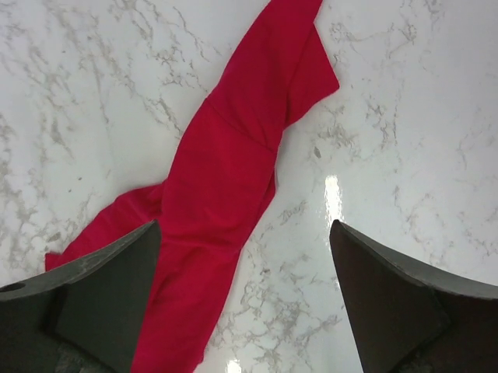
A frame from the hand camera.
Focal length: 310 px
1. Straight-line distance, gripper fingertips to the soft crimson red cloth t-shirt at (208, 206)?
Around 18.1 centimeters, I'd say.
